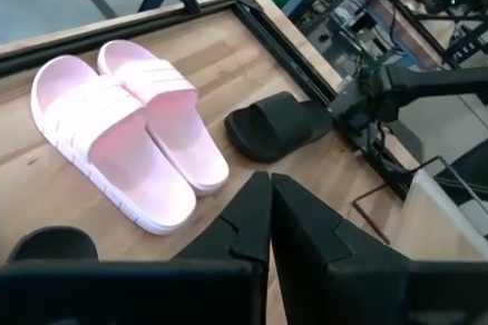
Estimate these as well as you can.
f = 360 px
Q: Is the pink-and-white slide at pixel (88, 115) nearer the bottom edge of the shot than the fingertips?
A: No
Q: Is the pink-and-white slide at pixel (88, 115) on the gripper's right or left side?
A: Left
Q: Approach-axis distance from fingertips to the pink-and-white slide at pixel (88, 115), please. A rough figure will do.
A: 11in
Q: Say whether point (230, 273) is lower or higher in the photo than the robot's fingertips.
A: Lower
